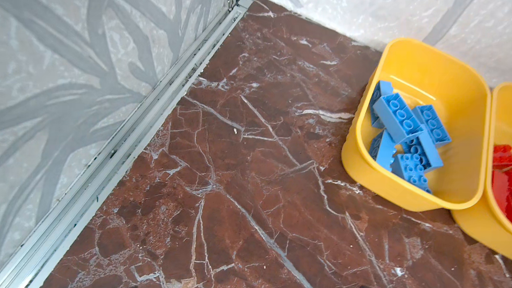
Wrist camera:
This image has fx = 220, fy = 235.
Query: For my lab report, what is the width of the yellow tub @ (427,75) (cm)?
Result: ~17.1 cm
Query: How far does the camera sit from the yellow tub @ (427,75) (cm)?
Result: ~37.3 cm
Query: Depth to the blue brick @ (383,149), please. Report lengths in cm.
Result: ~30.8 cm
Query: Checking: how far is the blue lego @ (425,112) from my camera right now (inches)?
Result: ~13.9 in
